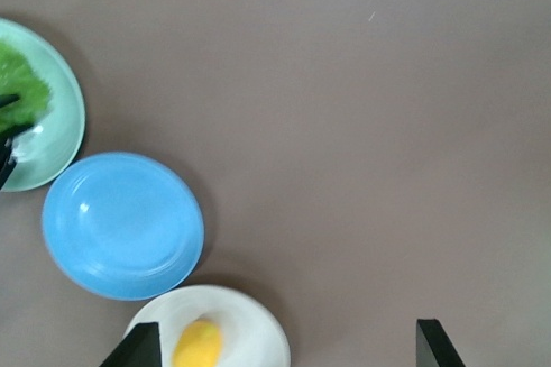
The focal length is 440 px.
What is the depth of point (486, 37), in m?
0.510
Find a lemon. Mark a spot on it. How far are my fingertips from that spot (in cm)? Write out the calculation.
Where the fingertips would meet: at (288, 327), depth ~ 16.4 cm
Lemon: at (198, 351), depth ~ 53.9 cm
Ahead = object depth - fingertip depth = 53.9 - 16.4 = 37.5 cm
Right of the fingertips ~ -13.8 cm
Down from the fingertips ~ 16.9 cm
Straight-line distance = sqrt(ahead**2 + right**2 + down**2) = sqrt(37.5**2 + (-13.8)**2 + 16.9**2) = 43.4 cm
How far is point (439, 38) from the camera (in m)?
0.509
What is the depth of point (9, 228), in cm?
55.5
